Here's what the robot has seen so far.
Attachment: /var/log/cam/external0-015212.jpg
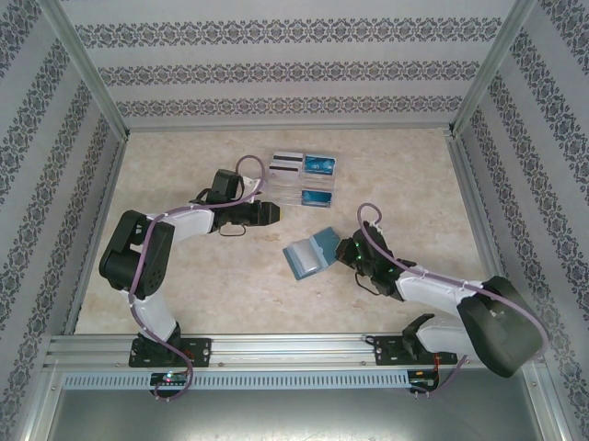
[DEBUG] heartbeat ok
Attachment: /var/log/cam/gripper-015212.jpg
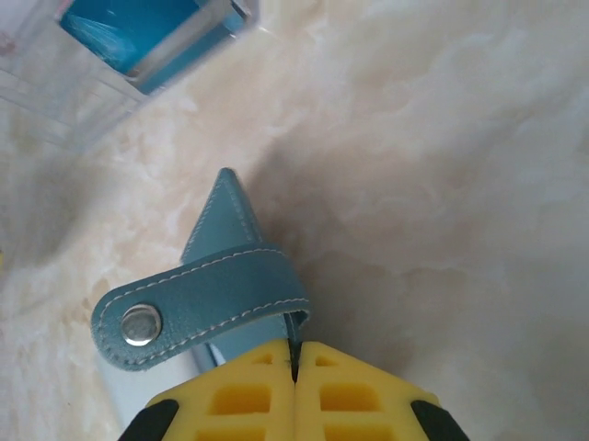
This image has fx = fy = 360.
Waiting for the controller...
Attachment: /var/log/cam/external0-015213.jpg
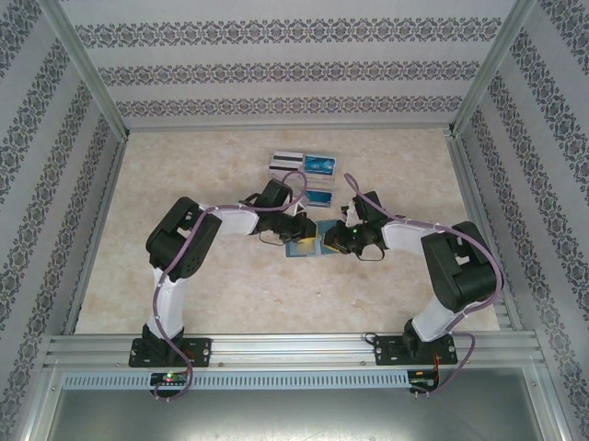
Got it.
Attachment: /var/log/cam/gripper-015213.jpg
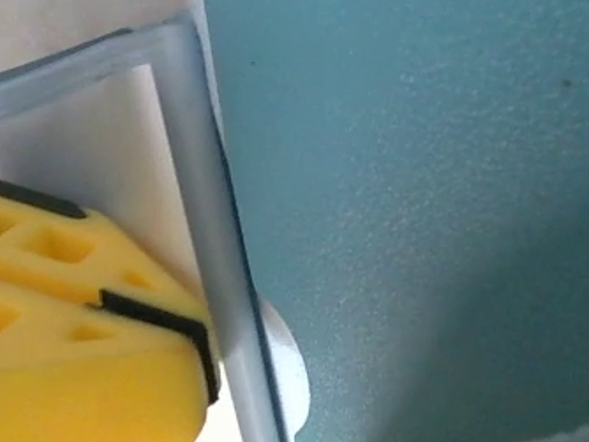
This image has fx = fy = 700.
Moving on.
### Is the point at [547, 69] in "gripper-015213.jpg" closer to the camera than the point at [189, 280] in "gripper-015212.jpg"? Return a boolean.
True

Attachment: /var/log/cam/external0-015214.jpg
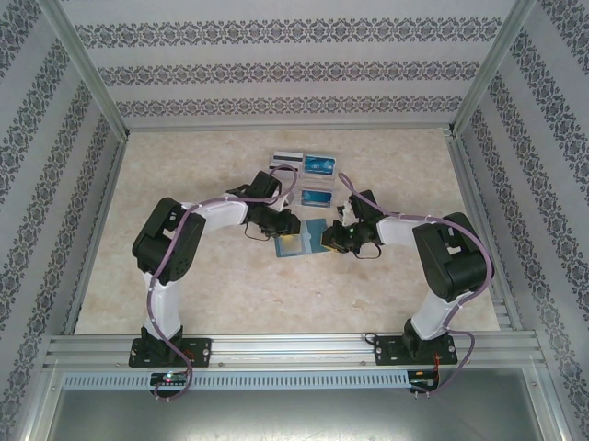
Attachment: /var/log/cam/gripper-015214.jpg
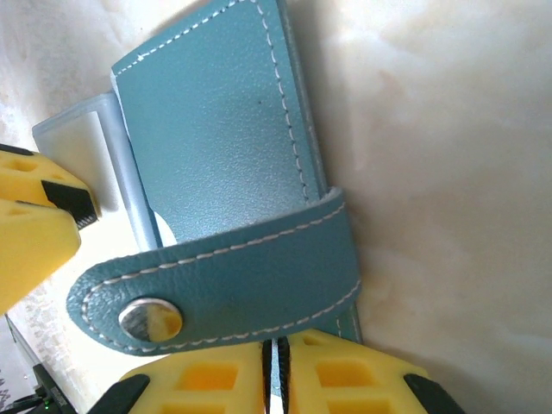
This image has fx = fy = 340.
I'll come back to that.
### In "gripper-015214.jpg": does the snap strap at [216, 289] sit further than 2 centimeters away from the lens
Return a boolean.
True

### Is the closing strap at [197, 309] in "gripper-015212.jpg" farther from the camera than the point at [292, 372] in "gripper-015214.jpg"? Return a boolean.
True

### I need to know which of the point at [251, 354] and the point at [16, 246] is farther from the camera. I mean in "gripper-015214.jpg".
The point at [16, 246].

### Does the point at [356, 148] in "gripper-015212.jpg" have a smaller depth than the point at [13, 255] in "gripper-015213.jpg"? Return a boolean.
False

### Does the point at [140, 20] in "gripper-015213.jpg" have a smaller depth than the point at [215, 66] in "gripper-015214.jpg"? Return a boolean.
False

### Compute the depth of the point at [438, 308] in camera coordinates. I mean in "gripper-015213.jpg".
7.5 centimeters.

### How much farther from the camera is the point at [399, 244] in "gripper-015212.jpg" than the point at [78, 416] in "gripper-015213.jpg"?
3.5 centimeters.

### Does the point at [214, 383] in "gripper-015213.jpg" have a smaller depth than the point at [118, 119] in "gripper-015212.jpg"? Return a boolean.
True

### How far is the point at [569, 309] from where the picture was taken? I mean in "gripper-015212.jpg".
9.0 centimeters.

